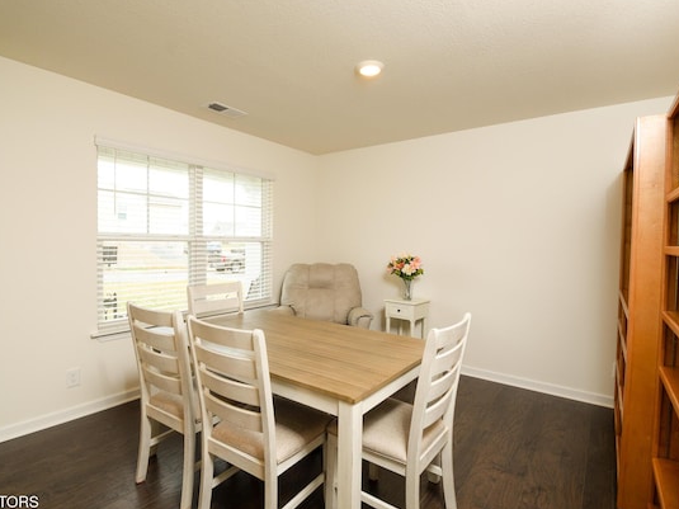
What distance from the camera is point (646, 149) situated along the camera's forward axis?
1.62 meters

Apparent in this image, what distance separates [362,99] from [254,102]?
2.72 ft

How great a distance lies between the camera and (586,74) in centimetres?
231

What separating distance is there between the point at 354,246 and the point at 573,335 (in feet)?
7.30

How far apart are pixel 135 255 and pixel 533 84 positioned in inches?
123

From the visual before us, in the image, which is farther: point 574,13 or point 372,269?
point 372,269

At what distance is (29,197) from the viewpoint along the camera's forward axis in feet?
7.40

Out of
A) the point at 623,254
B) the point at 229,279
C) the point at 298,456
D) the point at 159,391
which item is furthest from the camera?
the point at 229,279

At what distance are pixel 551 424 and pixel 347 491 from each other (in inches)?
76.7

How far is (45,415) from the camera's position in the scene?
2.33 metres

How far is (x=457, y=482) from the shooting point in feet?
6.28

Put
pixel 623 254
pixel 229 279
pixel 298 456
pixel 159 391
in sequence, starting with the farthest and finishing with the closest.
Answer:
pixel 229 279, pixel 623 254, pixel 159 391, pixel 298 456

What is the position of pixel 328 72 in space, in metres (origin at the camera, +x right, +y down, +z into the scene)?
(-0.08, -1.14, 2.30)

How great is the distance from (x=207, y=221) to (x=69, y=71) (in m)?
1.46

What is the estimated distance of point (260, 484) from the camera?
1850 millimetres

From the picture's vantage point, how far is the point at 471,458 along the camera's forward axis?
2.13 metres

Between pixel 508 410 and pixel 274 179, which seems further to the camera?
pixel 274 179

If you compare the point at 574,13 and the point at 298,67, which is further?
the point at 298,67

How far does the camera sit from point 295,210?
4.25 meters

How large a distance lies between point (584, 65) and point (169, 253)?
10.5 ft

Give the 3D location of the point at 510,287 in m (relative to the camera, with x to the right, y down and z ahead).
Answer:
(1.51, 0.29, 3.26)

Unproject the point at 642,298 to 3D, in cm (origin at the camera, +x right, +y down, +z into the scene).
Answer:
(131, 19, 161)

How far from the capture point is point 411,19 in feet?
5.80
